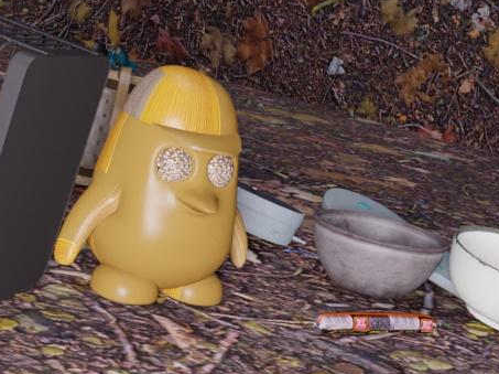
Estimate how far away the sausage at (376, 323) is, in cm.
92.7
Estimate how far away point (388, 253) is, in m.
1.044
